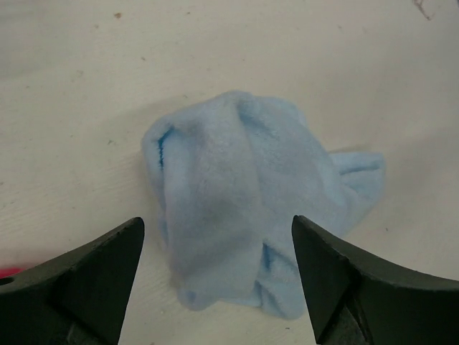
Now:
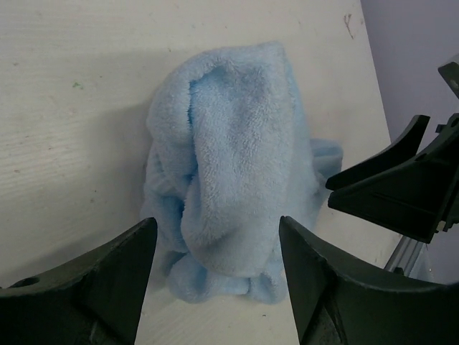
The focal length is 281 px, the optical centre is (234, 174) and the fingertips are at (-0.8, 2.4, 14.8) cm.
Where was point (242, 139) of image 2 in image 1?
[195, 180]
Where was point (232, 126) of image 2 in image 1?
[189, 169]
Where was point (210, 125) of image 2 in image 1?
[171, 171]
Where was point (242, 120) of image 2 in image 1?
[194, 164]
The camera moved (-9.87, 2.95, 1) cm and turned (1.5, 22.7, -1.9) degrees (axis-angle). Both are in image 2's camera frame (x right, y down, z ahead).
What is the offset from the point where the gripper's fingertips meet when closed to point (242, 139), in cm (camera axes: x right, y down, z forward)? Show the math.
In image 1: (195, 180)
Lens distortion: small
With the camera's turn undone = (195, 180) rotated by (-1.5, -22.7, 1.9) degrees = (67, 185)
Shift in x = 67 - 242 = -175 px
Pixels from centre = 67 - 234 = -167 px
Depth = (focal length * move right - pixels from centre * move ahead) / shift = (281 * (-9.87) - (-167) * 1) / (-175) = (-2773.47 - (-167)) / (-175) = -2606.47 / (-175) = 14.9 cm
Right of the camera = (x - centre x) * depth / focal length = (242 - 234) * 14.9 / 281 = 0.4 cm
Down from the camera = (y - centre y) * depth / focal length = (139 - 174) * 14.9 / 281 = -1.9 cm
Offset = (right, down, depth) - fingertips = (0.4, -1.9, 14.9) - (-0.8, 2.4, 14.8) = (1.2, -4.3, 0.1) cm
Would closing now pinch that exact spot? no
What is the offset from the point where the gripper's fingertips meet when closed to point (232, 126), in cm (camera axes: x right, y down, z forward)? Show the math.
In image 1: (189, 169)
Lens distortion: small
With the camera's turn undone = (189, 169) rotated by (-1.5, -22.7, 1.9) degrees = (60, 172)
Shift in x = 60 - 232 = -172 px
Pixels from centre = 60 - 234 = -174 px
Depth = (focal length * move right - pixels from centre * move ahead) / shift = (281 * (-9.87) - (-174) * 1) / (-172) = (-2773.47 - (-174)) / (-172) = -2599.47 / (-172) = 15.1 cm
Right of the camera = (x - centre x) * depth / focal length = (232 - 234) * 15.1 / 281 = -0.1 cm
Down from the camera = (y - centre y) * depth / focal length = (126 - 174) * 15.1 / 281 = -2.6 cm
Offset = (right, down, depth) - fingertips = (-0.1, -2.6, 15.1) - (-0.8, 2.4, 14.8) = (0.7, -5.0, 0.3) cm
Would closing now pinch that exact spot? no
